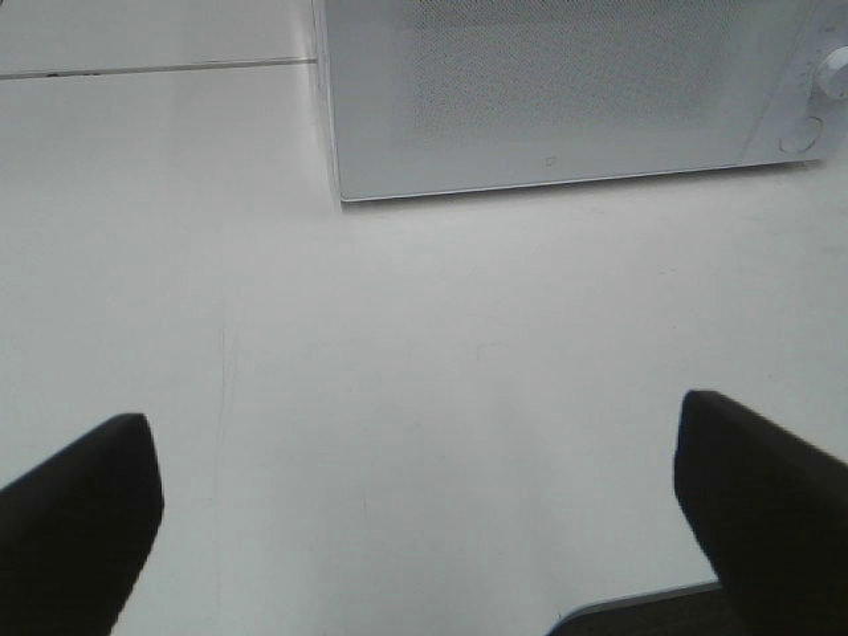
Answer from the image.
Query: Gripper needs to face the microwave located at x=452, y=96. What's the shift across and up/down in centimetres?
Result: right 2.9, up 3.4
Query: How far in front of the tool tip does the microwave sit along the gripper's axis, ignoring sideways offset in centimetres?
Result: 40.1
